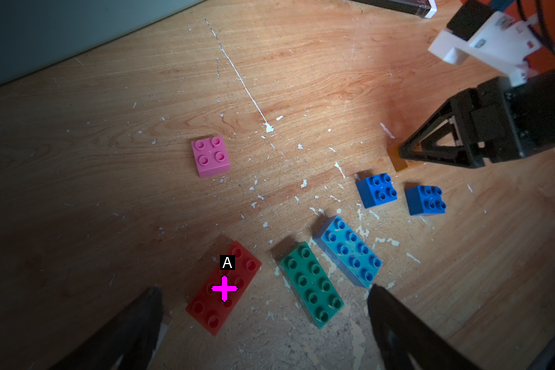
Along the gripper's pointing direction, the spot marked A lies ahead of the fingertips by 6 centimetres.
